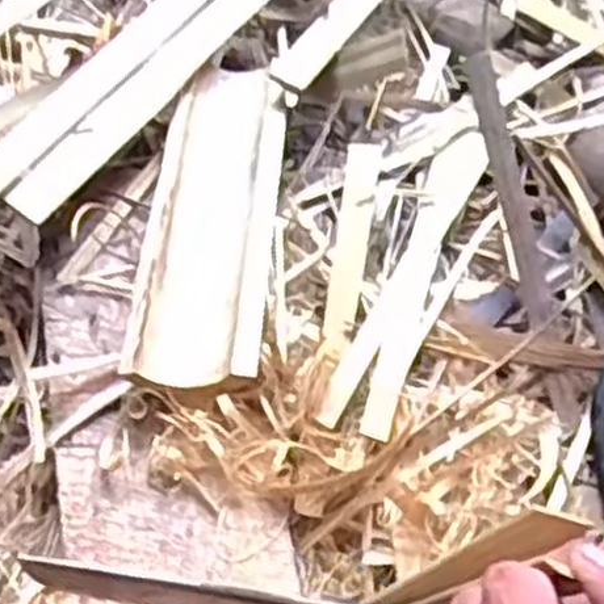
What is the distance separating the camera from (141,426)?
1.756 ft

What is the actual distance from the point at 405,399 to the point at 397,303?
0.188ft

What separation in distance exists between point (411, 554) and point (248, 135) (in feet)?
0.869

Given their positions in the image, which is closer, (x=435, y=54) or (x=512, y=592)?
(x=512, y=592)

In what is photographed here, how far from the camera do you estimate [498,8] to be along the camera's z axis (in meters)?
0.687

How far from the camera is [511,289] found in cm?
61.0

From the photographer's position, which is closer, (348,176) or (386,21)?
(348,176)

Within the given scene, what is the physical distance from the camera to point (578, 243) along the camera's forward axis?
0.636 m

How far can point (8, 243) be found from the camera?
0.624m

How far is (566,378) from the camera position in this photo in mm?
622

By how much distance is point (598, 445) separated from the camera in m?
0.614

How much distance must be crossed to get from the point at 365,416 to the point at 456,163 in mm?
182

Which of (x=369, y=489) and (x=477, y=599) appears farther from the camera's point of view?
(x=369, y=489)

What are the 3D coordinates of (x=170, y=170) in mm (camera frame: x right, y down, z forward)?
(-80, -80, 601)

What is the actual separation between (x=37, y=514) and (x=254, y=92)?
0.950 ft

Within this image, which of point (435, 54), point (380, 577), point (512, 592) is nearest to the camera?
point (512, 592)

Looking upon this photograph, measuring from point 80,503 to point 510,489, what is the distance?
0.776 ft

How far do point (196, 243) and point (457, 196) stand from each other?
0.549ft

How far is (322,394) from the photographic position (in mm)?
549

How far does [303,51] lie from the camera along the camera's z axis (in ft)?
2.066

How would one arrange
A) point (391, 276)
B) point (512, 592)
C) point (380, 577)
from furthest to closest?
point (391, 276) > point (380, 577) > point (512, 592)

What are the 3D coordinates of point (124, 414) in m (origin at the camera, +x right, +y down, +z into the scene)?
(-0.096, 0.060, 0.535)

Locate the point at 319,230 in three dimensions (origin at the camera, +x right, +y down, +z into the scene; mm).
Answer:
(10, -43, 599)
